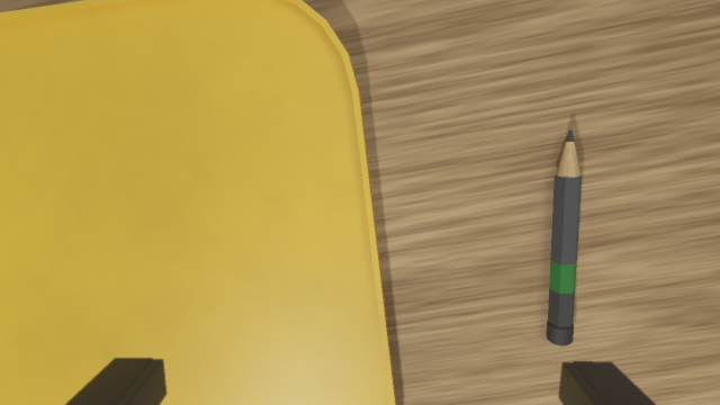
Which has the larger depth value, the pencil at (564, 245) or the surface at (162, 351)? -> surface at (162, 351)
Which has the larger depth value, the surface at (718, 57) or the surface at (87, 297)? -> surface at (87, 297)
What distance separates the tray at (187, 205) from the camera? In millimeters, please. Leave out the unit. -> 202
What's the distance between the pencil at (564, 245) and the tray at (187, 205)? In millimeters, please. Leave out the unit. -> 162
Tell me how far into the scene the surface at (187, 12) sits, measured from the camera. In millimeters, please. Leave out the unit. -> 183
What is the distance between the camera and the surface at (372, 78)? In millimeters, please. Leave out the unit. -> 188
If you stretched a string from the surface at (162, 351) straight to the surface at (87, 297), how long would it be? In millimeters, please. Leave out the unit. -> 43
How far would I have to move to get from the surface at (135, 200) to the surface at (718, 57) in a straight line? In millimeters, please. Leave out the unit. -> 247
